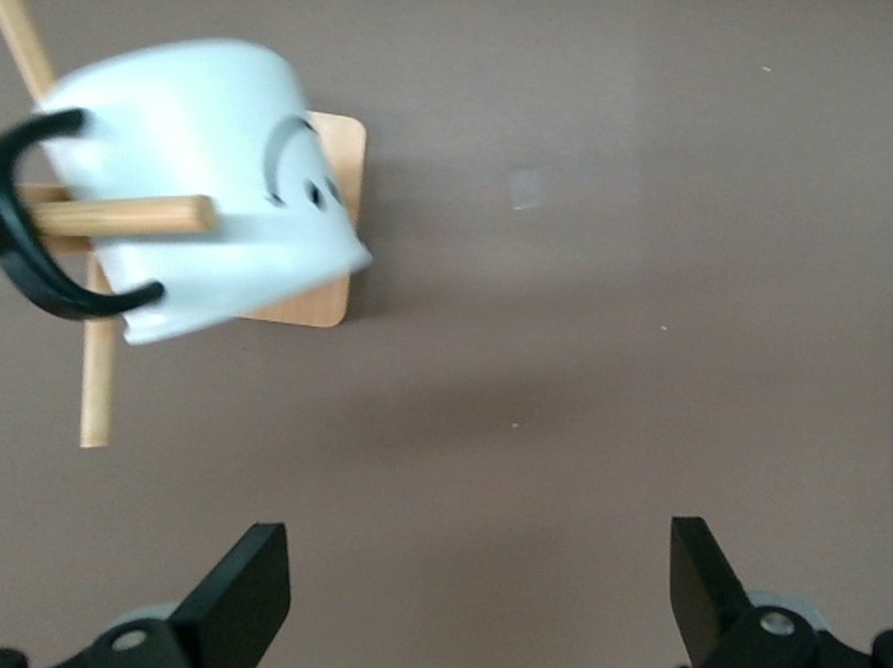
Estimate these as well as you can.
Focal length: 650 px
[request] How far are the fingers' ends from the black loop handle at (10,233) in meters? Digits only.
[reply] 0.15
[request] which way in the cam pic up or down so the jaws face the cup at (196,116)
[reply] up
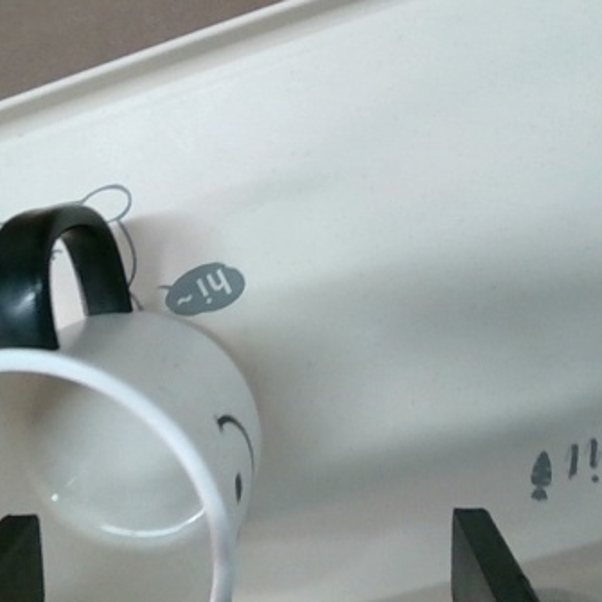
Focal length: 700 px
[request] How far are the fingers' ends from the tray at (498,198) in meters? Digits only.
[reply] 0.13
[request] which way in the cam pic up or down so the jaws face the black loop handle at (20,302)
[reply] up
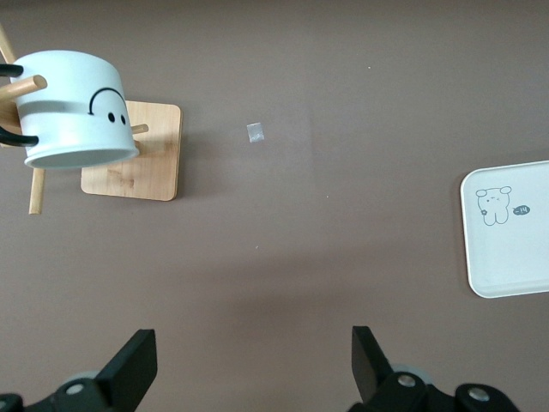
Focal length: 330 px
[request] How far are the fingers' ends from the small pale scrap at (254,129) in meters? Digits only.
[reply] 0.44
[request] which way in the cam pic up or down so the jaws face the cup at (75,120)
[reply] up
